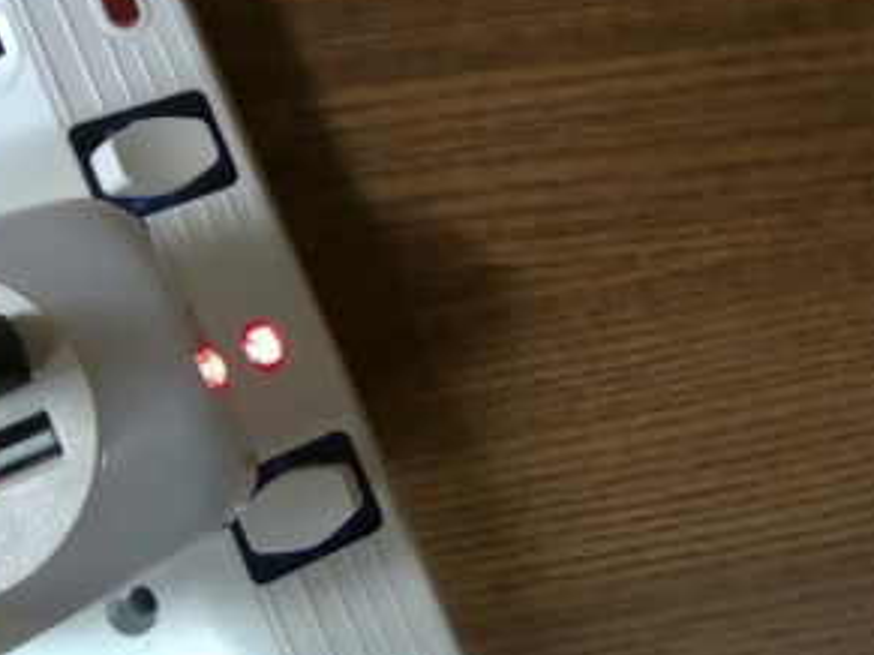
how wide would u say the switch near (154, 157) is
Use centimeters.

The physical width of the switch near (154, 157) comes out to 1.1cm.

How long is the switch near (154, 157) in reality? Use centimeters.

The span of the switch near (154, 157) along its longest direction is 1.8cm.

